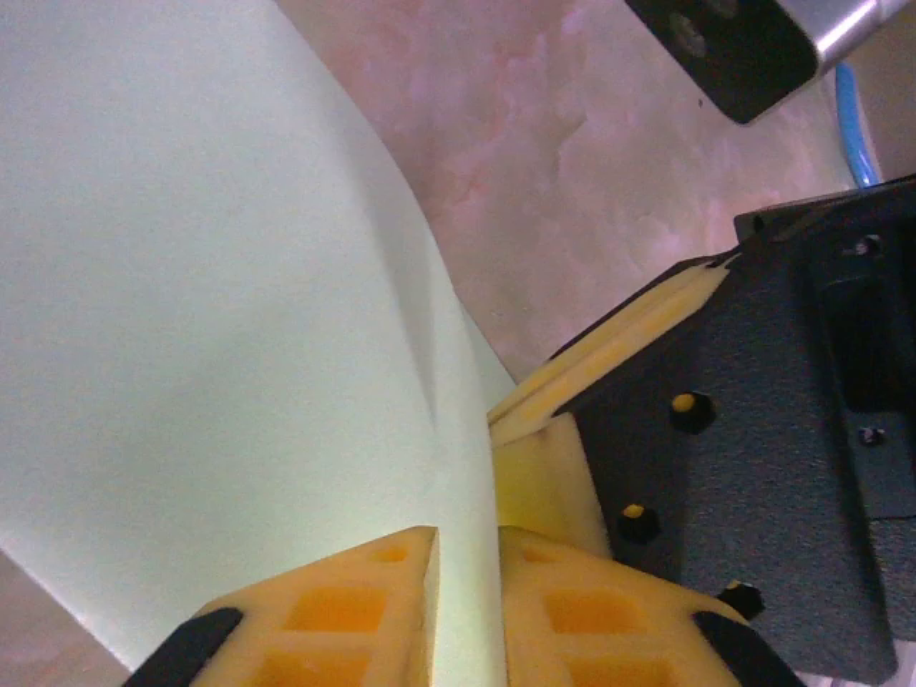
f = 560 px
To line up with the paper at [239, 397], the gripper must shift left.
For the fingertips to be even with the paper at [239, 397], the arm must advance 2 cm.
